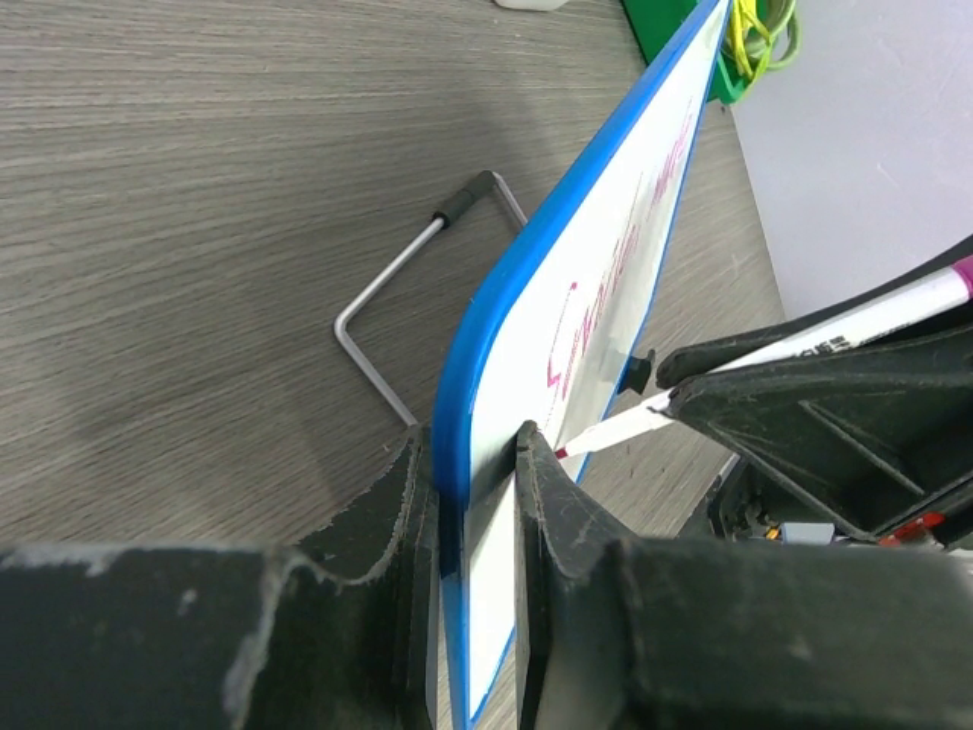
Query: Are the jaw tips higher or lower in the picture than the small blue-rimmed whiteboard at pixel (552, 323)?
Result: lower
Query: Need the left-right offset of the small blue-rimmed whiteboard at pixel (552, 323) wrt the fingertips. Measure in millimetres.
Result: right: 18 mm
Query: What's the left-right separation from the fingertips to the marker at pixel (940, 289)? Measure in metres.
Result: right: 0.131 m
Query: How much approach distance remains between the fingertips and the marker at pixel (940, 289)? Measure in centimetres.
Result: 4.1 cm
